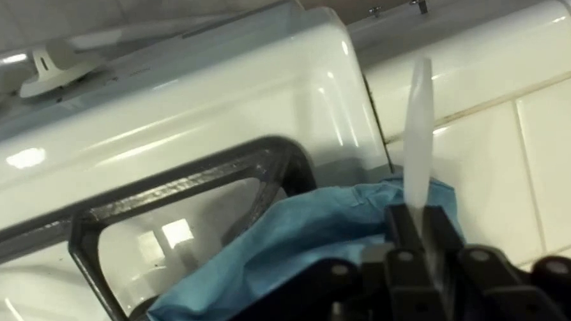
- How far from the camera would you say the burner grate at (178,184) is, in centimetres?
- 28.0 centimetres.
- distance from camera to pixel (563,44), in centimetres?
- 25.9 centimetres.
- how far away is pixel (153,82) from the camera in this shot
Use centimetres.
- 27.2 centimetres.
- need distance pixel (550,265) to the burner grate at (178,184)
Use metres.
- 0.211 metres.
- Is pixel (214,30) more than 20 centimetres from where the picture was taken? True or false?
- True.
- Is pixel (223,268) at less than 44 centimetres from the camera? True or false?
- True.
